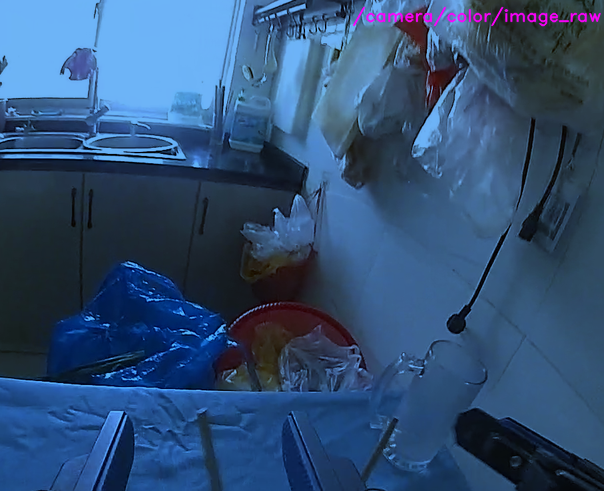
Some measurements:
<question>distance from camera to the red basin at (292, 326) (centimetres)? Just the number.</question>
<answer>93</answer>
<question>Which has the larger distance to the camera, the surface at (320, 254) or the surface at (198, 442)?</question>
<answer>surface at (320, 254)</answer>
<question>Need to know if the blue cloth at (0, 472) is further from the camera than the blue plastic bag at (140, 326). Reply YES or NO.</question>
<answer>NO</answer>
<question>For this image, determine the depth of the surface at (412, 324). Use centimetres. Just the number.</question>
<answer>81</answer>
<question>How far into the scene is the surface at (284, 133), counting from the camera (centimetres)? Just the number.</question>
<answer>158</answer>
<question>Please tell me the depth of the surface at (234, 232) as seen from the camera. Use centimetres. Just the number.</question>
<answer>138</answer>
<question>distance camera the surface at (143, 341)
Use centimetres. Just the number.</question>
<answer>69</answer>
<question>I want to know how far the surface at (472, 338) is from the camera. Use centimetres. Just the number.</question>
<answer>66</answer>
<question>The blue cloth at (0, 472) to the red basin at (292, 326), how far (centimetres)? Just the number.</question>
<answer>72</answer>
